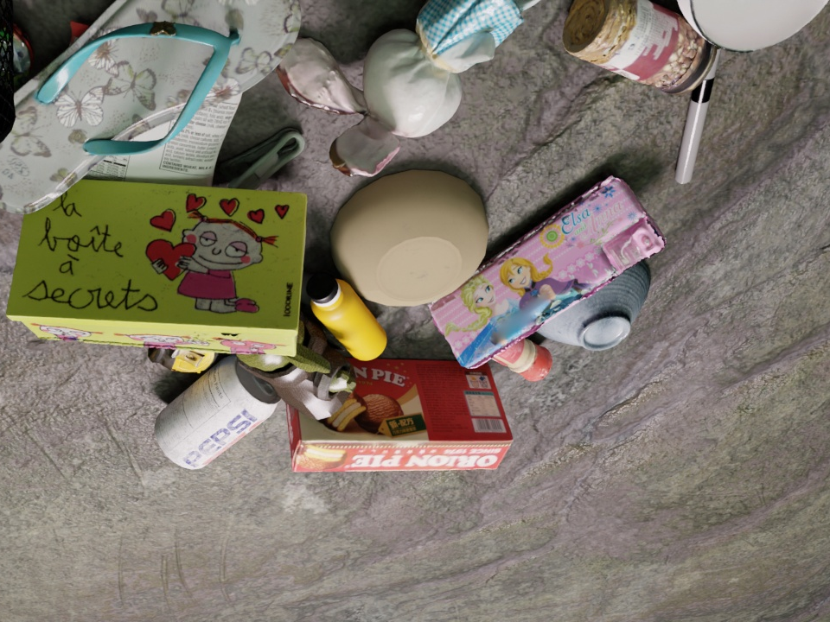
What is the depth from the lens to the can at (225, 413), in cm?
85.1
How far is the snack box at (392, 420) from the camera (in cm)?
87.2
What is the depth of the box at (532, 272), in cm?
76.8
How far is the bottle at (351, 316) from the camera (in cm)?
77.1
